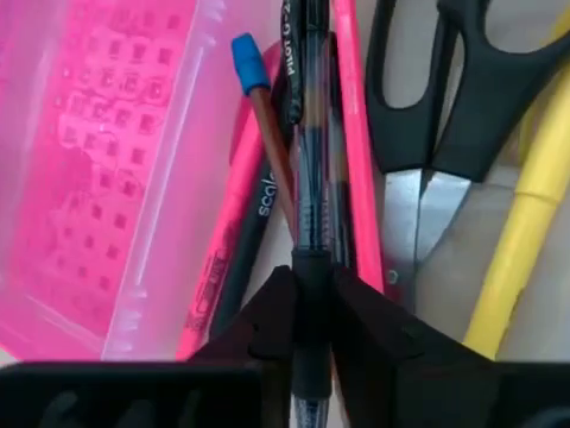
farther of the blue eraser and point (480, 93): blue eraser
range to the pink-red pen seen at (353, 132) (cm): 11.8
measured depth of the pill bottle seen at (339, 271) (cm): Pill bottle not found
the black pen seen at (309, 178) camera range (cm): 9.6
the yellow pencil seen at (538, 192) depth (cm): 9.8
